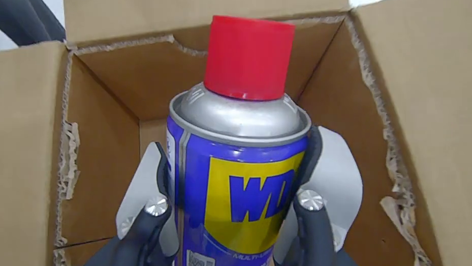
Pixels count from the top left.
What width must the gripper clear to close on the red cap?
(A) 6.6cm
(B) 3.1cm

(B) 3.1cm

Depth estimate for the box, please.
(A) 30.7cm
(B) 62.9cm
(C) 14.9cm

(C) 14.9cm

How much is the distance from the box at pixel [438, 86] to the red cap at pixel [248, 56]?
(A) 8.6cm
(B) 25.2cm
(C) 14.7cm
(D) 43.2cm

(C) 14.7cm

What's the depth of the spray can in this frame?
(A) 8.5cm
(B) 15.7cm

(A) 8.5cm

